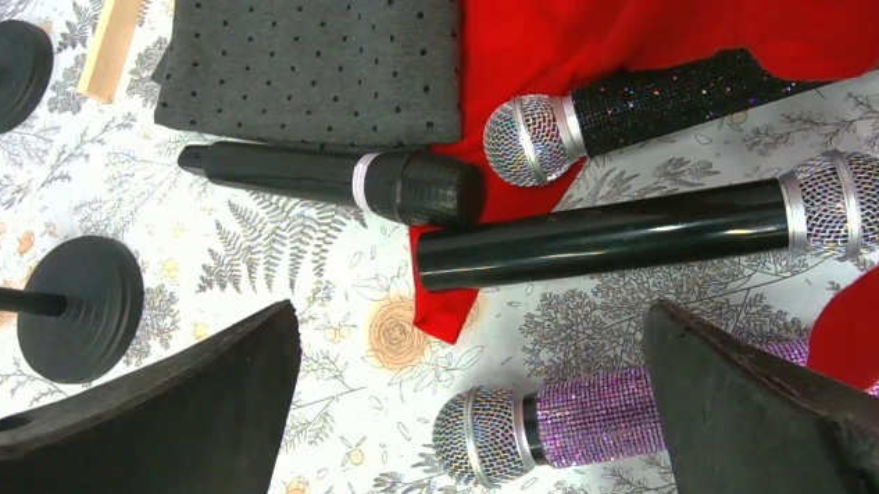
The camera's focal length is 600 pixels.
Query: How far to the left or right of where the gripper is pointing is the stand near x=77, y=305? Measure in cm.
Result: Left by 29.1 centimeters.
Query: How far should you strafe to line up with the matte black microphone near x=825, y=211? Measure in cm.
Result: Right by 15.4 centimeters.
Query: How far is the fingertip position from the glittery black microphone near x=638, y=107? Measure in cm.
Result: 19.6 centimeters.
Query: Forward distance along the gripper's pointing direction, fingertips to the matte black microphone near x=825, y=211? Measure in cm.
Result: 9.5 centimeters.
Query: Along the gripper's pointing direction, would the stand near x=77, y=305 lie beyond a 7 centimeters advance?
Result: Yes.
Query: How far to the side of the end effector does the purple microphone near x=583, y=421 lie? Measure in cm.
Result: Right by 5.2 centimeters.
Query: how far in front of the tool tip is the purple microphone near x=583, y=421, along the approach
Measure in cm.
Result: 3.3 centimeters.
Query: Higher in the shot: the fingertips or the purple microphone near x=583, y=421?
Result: The fingertips.
